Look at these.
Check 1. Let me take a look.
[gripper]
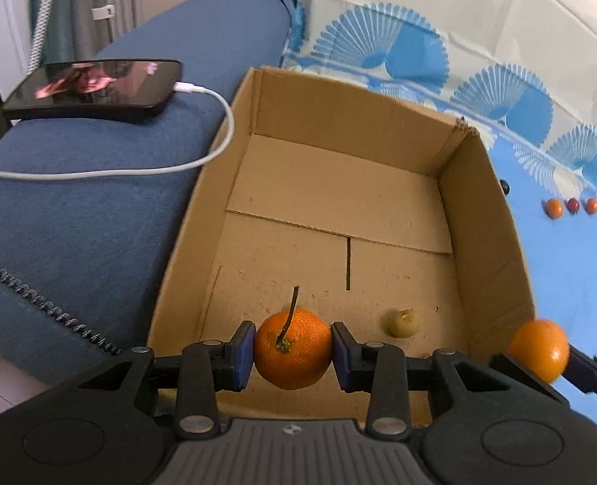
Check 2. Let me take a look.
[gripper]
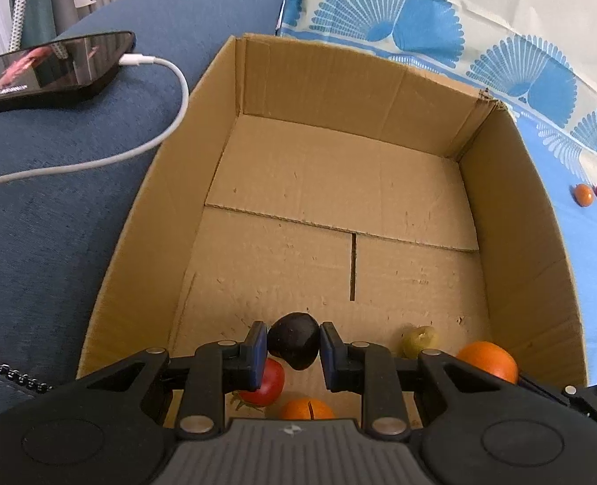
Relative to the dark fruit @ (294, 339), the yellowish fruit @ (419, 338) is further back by 8.5 centimetres.
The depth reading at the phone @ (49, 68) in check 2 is 14.6 centimetres.
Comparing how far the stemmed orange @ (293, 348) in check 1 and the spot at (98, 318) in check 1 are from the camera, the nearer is the stemmed orange @ (293, 348) in check 1.
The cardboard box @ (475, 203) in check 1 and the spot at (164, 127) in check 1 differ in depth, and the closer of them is the spot at (164, 127) in check 1.
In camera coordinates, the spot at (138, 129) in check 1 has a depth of 21.1 centimetres.
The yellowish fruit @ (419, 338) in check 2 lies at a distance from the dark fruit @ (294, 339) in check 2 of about 12.8 centimetres.
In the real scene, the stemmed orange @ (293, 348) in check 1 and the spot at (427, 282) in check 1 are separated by 25.8 centimetres, point to point.
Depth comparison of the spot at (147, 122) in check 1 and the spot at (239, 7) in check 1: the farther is the spot at (239, 7) in check 1.
